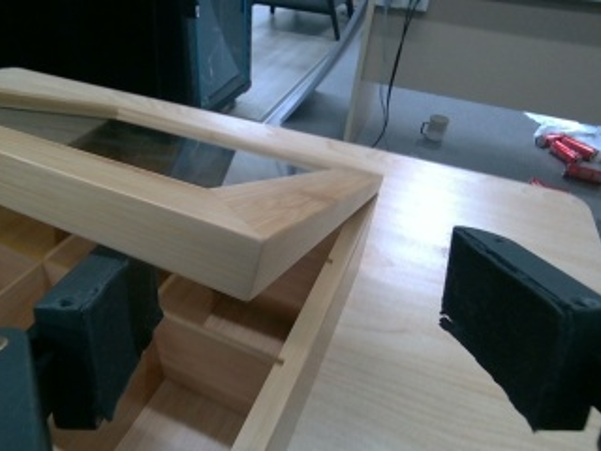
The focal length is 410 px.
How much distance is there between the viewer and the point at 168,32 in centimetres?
148.5

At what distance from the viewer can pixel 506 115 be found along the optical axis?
2.275 m

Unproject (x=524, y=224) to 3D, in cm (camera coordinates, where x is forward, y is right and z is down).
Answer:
(39.4, 20.6, -0.1)

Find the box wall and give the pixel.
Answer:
(312, 346)

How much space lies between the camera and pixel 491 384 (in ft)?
0.865

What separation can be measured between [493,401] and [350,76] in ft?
8.517

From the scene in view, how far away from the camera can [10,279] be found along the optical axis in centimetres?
22.3

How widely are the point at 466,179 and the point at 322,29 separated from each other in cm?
331.9

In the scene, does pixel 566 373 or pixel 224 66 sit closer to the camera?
pixel 566 373

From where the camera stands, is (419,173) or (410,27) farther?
(410,27)

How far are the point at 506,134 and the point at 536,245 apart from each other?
1960mm

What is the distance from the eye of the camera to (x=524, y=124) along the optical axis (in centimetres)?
219.9

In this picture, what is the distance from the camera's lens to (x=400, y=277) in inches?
12.83

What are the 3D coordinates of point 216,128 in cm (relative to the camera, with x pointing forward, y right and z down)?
(48.9, -10.2, -11.8)

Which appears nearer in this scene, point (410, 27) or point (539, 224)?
point (539, 224)

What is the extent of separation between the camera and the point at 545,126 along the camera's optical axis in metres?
2.132

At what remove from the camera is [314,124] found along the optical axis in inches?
81.57

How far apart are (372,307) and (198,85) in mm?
1617
